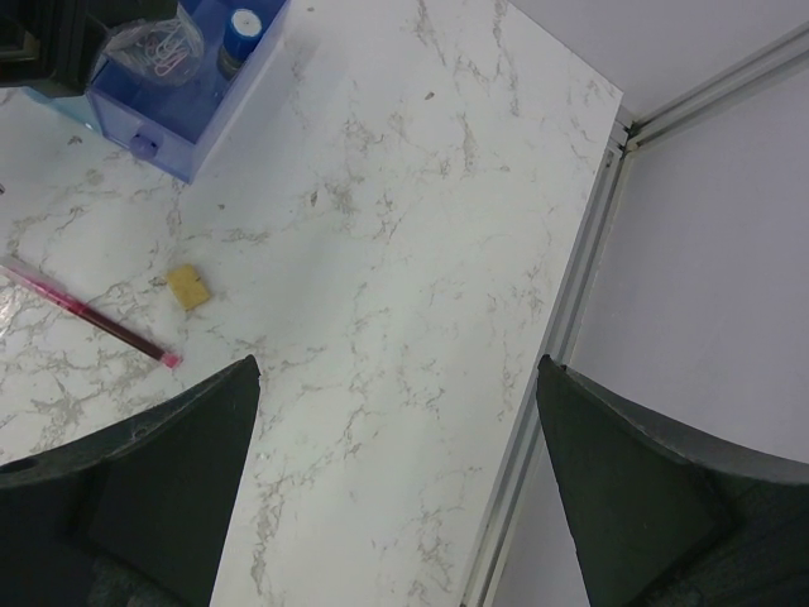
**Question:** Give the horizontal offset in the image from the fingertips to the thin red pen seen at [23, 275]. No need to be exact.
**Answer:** Left: 27 cm.

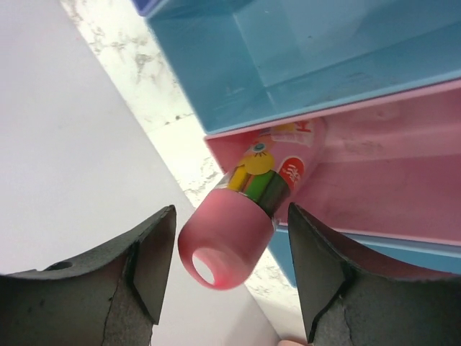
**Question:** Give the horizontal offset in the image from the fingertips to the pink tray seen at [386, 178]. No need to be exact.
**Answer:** Right: 10 cm.

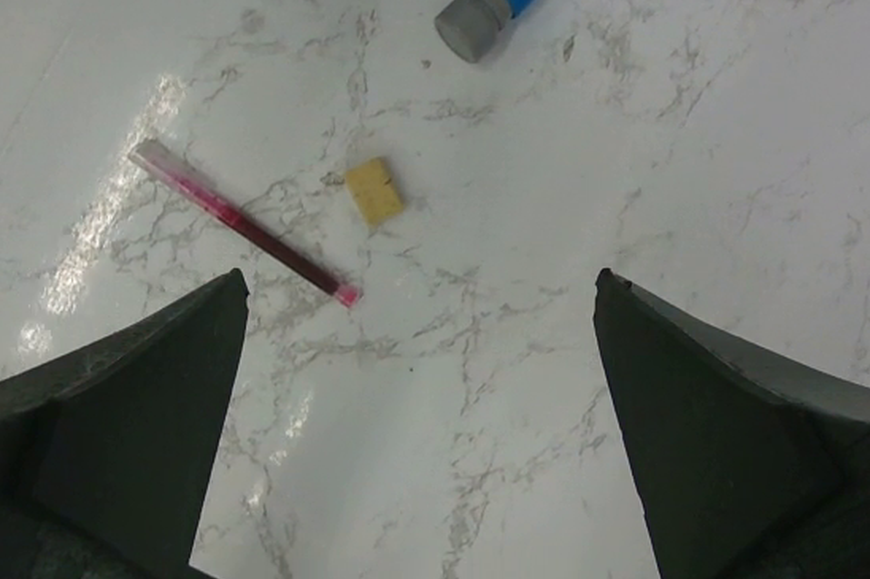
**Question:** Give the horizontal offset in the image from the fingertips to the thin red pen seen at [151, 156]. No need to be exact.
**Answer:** Left: 14 cm.

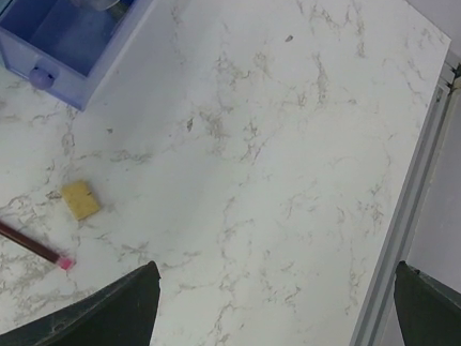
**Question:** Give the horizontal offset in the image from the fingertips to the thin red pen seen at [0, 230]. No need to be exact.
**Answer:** Left: 24 cm.

